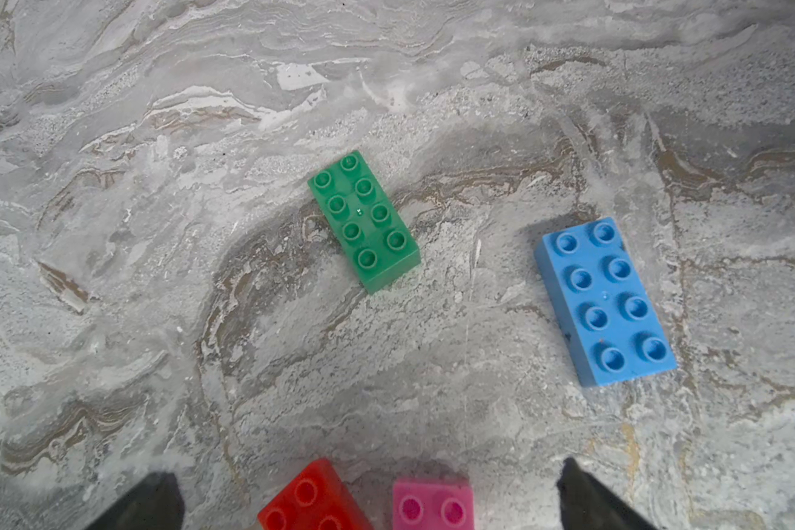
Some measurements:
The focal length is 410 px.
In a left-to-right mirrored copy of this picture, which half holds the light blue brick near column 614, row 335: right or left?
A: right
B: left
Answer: B
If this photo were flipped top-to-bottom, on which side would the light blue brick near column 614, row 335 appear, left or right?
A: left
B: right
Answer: B
